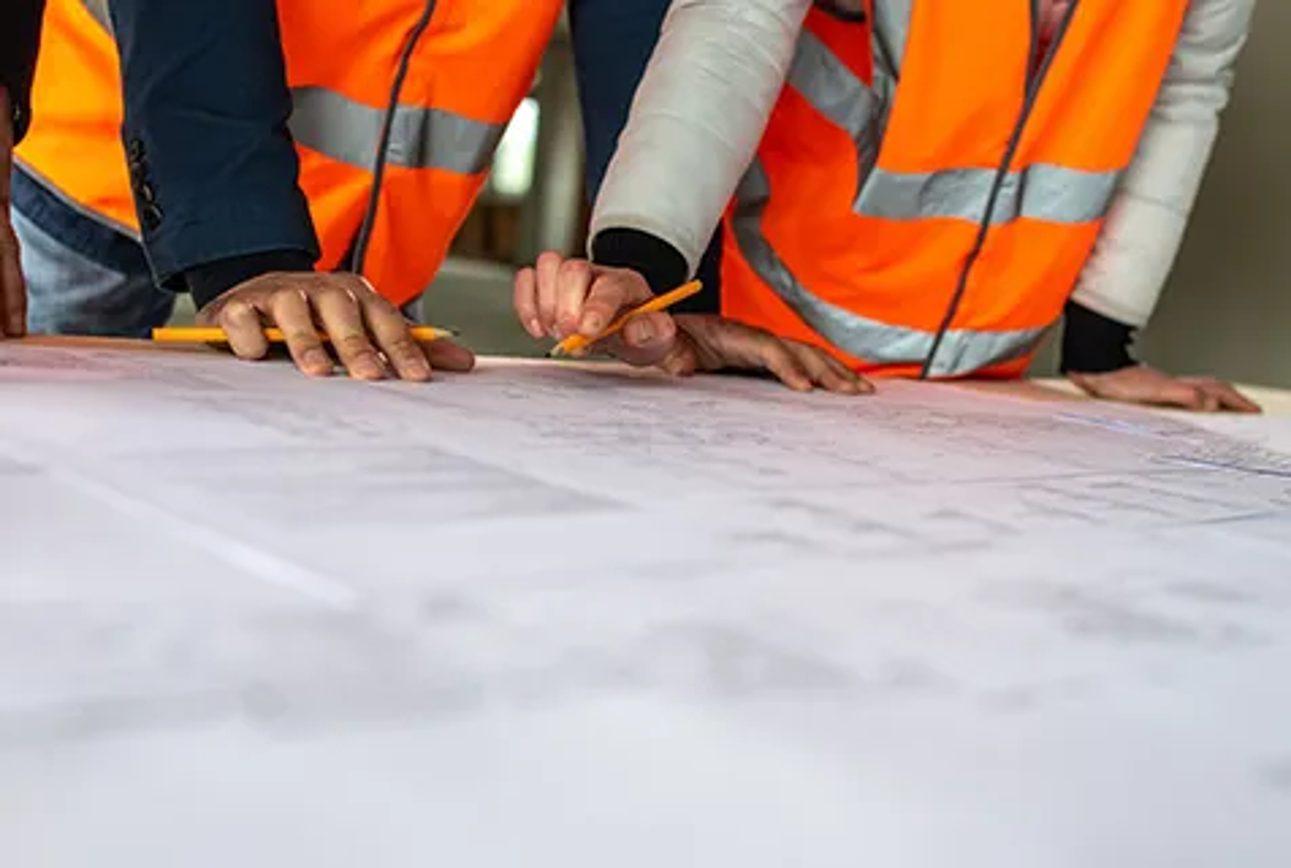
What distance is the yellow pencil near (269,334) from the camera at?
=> 1.19 m
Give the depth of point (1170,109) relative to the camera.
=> 1.65 m
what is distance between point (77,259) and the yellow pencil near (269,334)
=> 0.38 m
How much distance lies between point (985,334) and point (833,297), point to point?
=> 0.12 m
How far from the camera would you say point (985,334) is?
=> 1.60 m
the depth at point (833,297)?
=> 1.59 m
